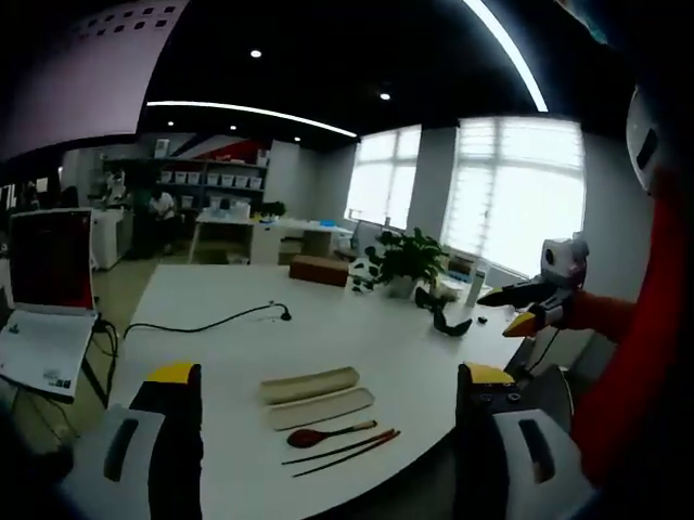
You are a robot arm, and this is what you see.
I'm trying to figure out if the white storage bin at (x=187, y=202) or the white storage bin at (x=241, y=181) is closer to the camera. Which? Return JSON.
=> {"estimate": "white storage bin at (x=187, y=202)"}
